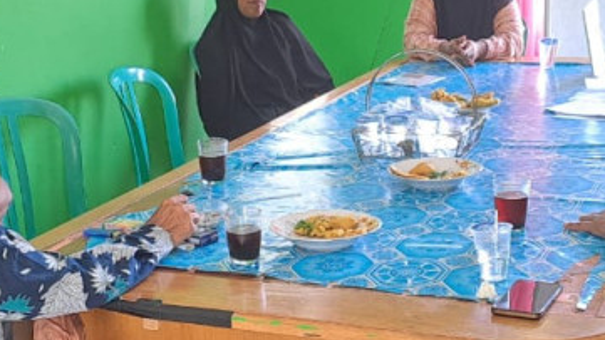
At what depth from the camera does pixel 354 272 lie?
1.79 m

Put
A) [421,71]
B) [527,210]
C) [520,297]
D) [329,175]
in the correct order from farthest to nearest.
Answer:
[421,71] > [329,175] > [527,210] > [520,297]

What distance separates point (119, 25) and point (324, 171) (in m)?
1.62

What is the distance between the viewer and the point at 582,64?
12.5 ft

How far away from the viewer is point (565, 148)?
2.61 m

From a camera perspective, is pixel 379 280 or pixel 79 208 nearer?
pixel 379 280

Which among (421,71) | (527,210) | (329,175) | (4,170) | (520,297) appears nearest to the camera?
(520,297)

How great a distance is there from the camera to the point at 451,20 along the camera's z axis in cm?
424

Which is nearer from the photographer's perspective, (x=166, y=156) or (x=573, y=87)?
(x=573, y=87)

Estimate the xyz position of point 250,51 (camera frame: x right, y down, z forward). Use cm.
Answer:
(-20, -45, 406)

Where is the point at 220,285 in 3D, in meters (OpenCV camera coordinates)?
(-0.13, 0.19, 1.75)

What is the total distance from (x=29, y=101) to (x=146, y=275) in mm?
1290

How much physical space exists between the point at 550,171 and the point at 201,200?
78cm

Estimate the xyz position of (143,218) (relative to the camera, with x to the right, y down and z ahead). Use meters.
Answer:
(-0.32, 0.10, 2.14)

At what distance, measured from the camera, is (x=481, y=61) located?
391cm

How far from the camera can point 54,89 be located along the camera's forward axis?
11.5ft

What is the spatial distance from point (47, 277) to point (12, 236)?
0.39 ft

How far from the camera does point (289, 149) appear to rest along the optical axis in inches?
106

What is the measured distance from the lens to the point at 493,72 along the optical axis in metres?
3.69

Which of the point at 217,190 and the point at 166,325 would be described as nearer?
the point at 166,325

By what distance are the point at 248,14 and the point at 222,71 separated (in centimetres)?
24

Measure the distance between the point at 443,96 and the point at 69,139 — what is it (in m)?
1.10

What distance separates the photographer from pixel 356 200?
2.23m
